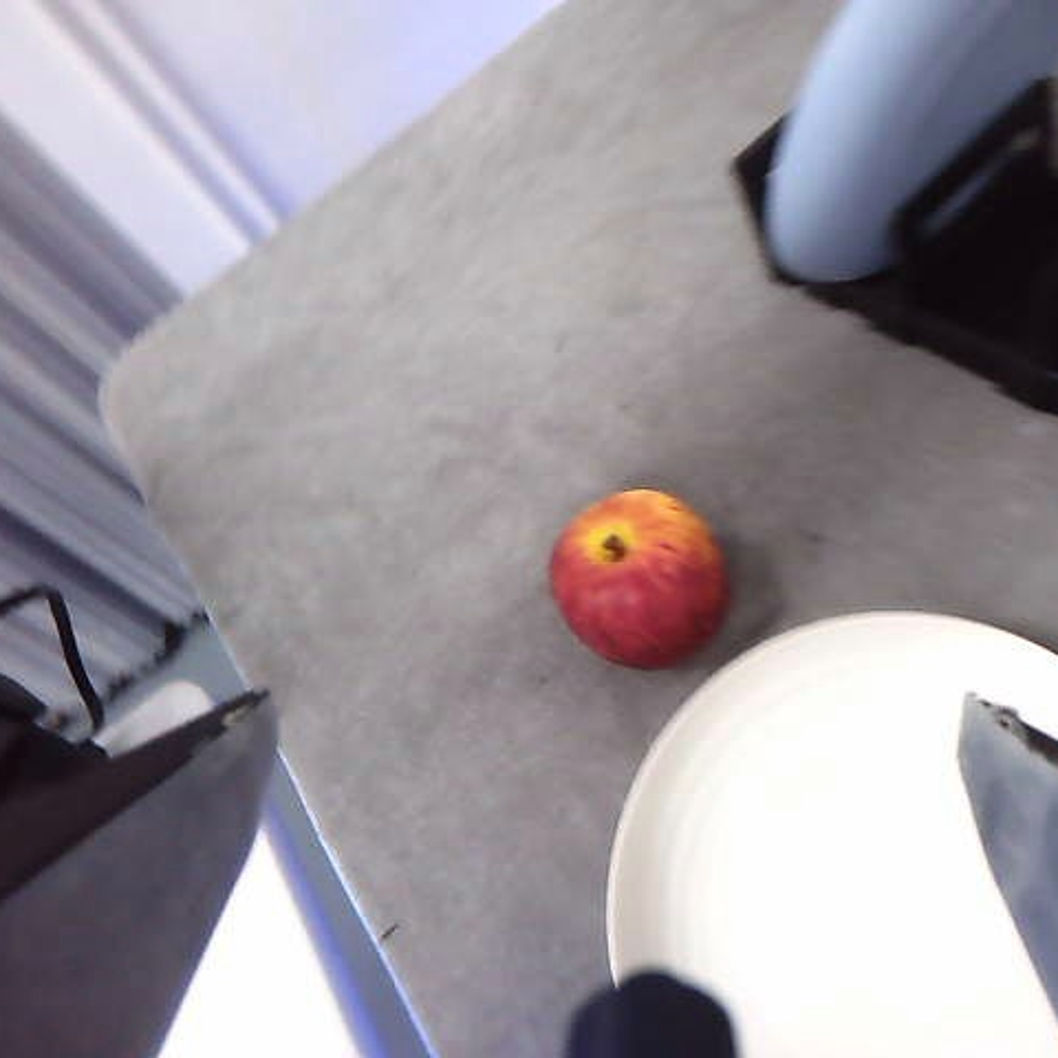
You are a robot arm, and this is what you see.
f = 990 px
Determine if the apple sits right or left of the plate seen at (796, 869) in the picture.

left

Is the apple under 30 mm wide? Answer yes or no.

No.

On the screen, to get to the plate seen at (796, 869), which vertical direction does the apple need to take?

down

